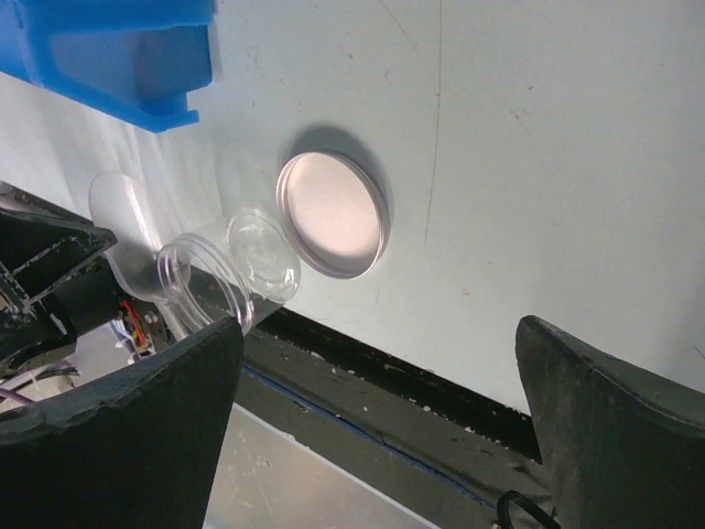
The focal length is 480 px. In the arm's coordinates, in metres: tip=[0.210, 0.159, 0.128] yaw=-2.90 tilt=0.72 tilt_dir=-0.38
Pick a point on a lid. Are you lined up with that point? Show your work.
Lid: at (328, 195)
Going straight down, the gripper lands at: (522, 205)
Error right in the picture ≈ -0.124 m
Error up in the picture ≈ -0.017 m, ignoring height (the point only appears above the landing spot because of the viewpoint)
Picture right, in the arm's axes = (cos(yaw), sin(yaw)) = (cos(-2.90), sin(-2.90)) = (-0.971, -0.239)
Picture up, in the arm's axes = (-sin(yaw), cos(yaw)) = (0.239, -0.971)
Move = error right * picture right + error up * picture up = -0.124 * (-0.971, -0.239) + (-0.017) * (0.239, -0.971) = (0.116, 0.046) m
Goal = tip + move = (0.210, 0.159) + (0.116, 0.046) = (0.326, 0.205) m
Length of the move = sqrt(0.116^2 + 0.046^2) = 0.125 m
Lined up (within 0.02 m)? 0.125 >= 0.02, so no
